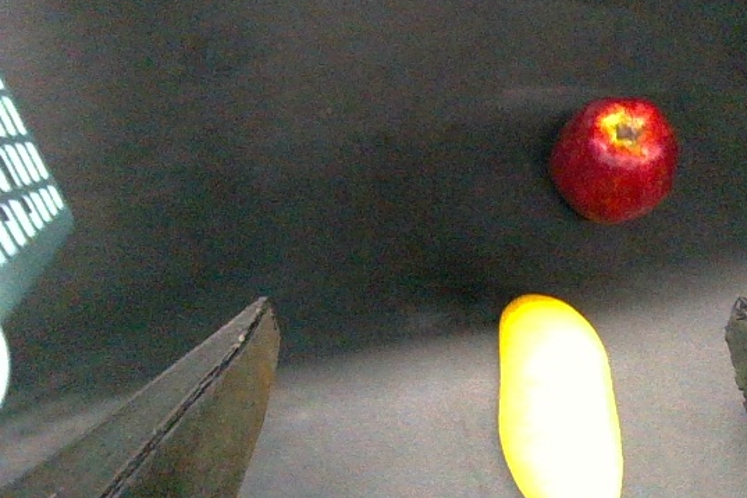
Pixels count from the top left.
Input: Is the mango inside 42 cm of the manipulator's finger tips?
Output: yes
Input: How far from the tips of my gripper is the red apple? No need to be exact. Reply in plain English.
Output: About 23 cm from the red apple.
